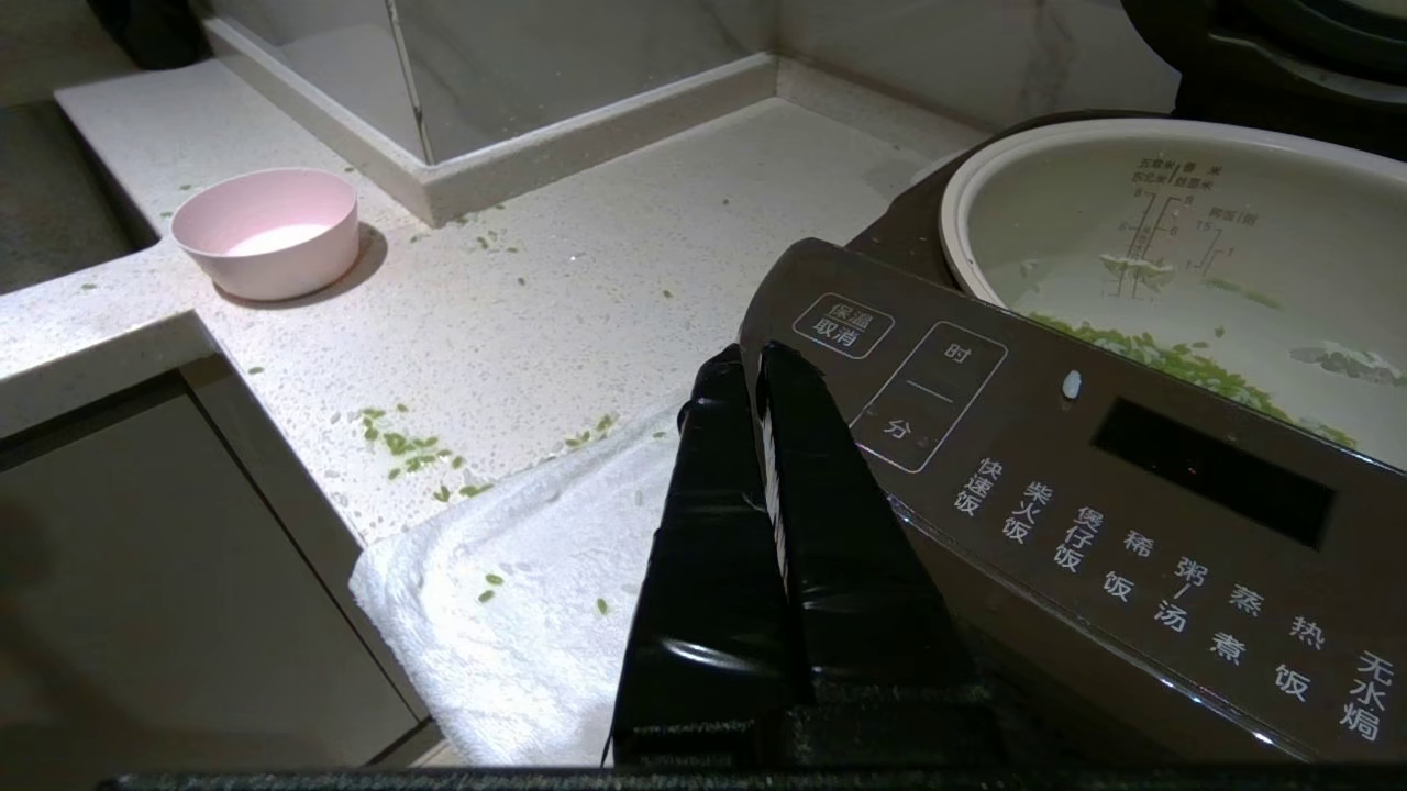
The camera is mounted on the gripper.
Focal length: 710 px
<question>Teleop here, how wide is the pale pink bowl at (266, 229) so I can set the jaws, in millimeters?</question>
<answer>About 118 millimeters across.</answer>
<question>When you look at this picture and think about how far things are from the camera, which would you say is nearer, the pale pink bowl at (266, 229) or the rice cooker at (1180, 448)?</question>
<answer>The rice cooker is the nearer one.</answer>
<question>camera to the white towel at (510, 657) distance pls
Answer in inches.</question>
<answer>I'd say 12.1 inches.</answer>
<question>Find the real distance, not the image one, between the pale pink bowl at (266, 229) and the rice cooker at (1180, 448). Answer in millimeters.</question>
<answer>Roughly 597 millimeters in a straight line.</answer>
